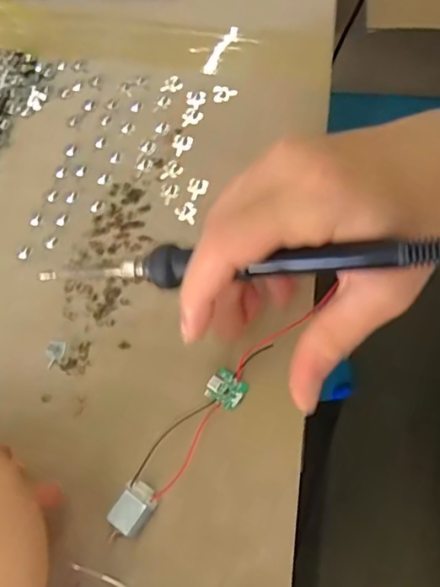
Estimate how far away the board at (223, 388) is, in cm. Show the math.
Edges: (209, 379), (242, 400)
Physical size: about 2.2 cm
Size in the image = sqrt((242 - 209)^2 + (400 - 379)^2) = 39 px
Focal length: about 530 px
Distance = focal length * physical size / size in the image = 530 * 2.2 / 39 = 29.9 cm
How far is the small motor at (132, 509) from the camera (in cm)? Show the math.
Edges: (150, 486), (117, 533)
Physical size: about 2.9 cm
Size in the image = sqrt((150 - 117)^2 + (533 - 486)^2) = 57 px
Distance = focal length * physical size / size in the image = 530 * 2.9 / 57 = 27.0 cm
